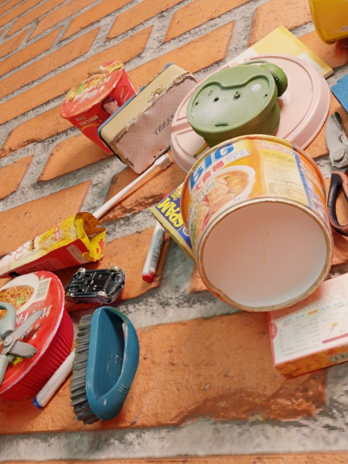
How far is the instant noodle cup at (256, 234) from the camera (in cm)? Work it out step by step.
Edges: (256, 134), (256, 311)
Actual size across the view: about 16.9 cm
Size in pixels = 311 - 134 = 177 px
Focal length: about 590 px
Depth = focal length * actual size / size in pixels = 590 * 16.9 / 177 = 56.3 cm
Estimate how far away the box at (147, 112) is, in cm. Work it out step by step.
Edges: (114, 155), (194, 78)
Actual size across the view: about 17.4 cm
Size in pixels = sqrt((194 - 114)^2 + (155 - 78)^2) = 111 px
Depth = focal length * actual size / size in pixels = 590 * 17.4 / 111 = 92.5 cm
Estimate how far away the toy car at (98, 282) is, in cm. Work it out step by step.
Edges: (65, 286), (124, 285)
Actual size across the view: about 7.8 cm
Size in pixels = sqrt((124 - 65)^2 + (286 - 285)^2) = 59 px
Depth = focal length * actual size / size in pixels = 590 * 7.8 / 59 = 78.0 cm
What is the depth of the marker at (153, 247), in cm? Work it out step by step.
Edges: (162, 225), (146, 282)
Actual size across the view: about 7.8 cm
Size in pixels = sqrt((162 - 146)^2 + (282 - 225)^2) = 59 px
Depth = focal length * actual size / size in pixels = 590 * 7.8 / 59 = 78.0 cm
